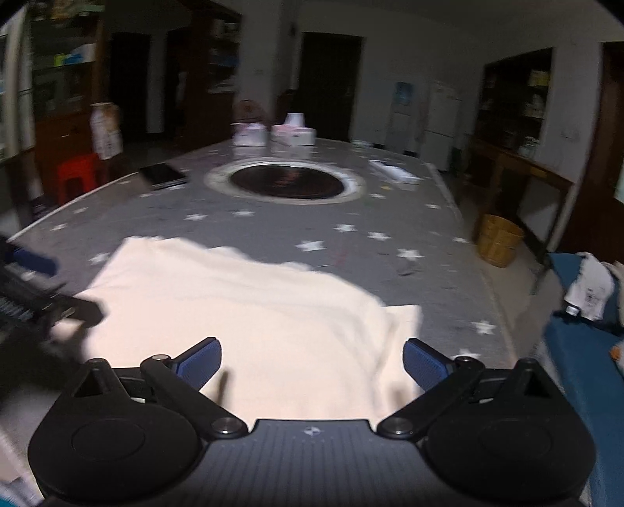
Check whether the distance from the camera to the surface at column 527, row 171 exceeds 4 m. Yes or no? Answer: no
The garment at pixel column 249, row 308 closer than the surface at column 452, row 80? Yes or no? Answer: yes
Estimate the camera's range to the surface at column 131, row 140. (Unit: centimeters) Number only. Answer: 388.2
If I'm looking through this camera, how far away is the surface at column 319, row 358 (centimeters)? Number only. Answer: 17.2
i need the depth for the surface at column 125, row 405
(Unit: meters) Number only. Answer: 0.052
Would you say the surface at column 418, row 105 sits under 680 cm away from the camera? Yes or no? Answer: yes
